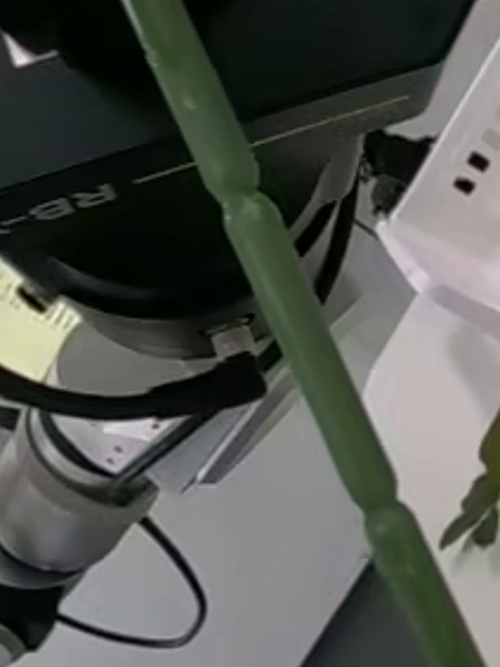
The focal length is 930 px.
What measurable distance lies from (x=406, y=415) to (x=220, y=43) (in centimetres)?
80.2

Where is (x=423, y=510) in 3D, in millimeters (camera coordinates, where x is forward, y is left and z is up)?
(764, -146, -149)

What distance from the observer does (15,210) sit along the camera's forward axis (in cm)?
14.9

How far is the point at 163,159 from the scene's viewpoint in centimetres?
14.6

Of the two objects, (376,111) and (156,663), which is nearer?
(376,111)

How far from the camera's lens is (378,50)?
0.143 meters

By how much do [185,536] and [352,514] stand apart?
1.622 feet

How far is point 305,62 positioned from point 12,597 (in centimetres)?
37.3

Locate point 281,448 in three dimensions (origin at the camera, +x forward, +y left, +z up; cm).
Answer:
(264.6, -9.4, -33.1)

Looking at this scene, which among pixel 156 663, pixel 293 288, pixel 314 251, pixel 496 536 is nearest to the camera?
pixel 293 288

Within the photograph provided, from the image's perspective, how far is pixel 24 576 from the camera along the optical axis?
1.487 ft

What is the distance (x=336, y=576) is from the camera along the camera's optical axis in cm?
279.5

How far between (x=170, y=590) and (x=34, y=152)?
2746 millimetres

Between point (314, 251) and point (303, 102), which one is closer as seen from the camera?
point (303, 102)

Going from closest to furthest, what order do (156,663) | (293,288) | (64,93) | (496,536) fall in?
(293,288)
(64,93)
(496,536)
(156,663)

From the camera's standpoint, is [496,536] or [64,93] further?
[496,536]

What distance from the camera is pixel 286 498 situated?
2.698 meters

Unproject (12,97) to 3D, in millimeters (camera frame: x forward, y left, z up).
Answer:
(143, 35, 35)

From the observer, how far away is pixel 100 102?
0.142 meters

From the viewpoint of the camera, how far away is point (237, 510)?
8.847ft

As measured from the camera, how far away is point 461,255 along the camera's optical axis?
86.8 centimetres

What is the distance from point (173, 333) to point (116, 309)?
2.0cm

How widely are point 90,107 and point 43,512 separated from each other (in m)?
0.308
